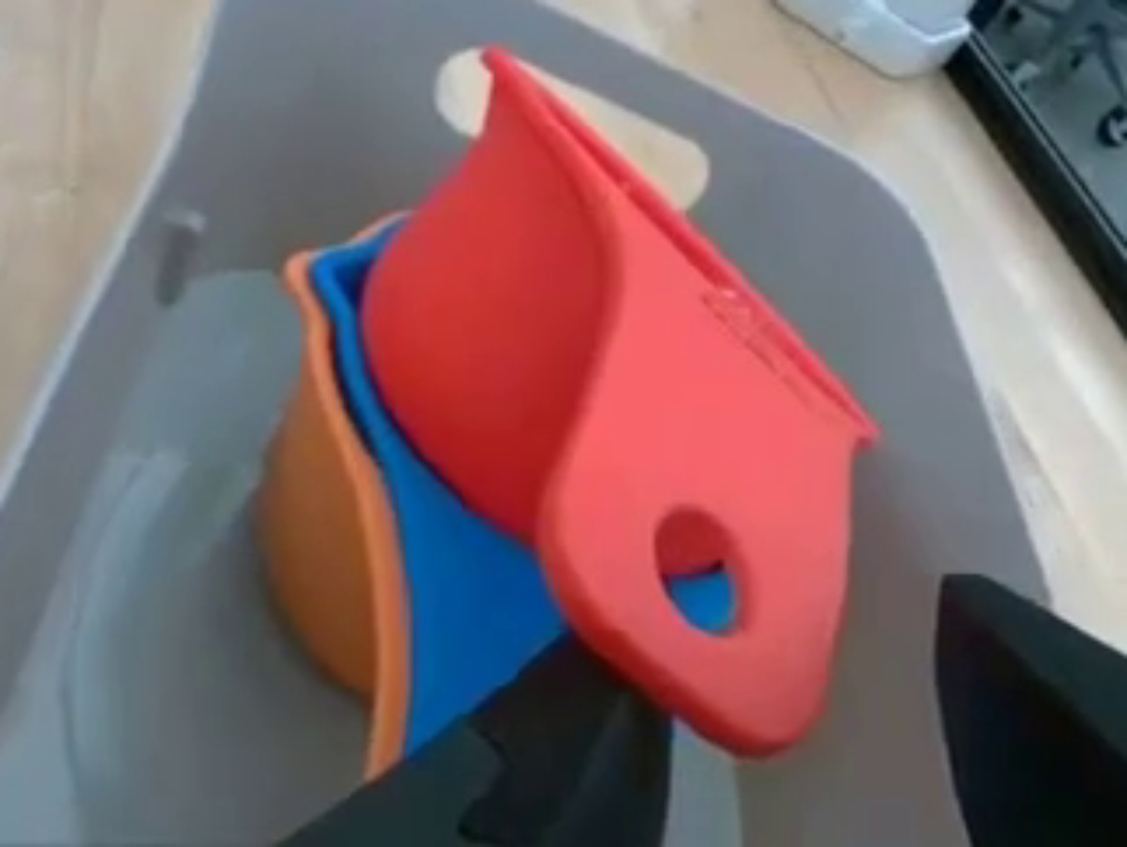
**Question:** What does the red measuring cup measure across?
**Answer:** 42 millimeters.

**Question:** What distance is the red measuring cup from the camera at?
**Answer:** 101 millimeters.

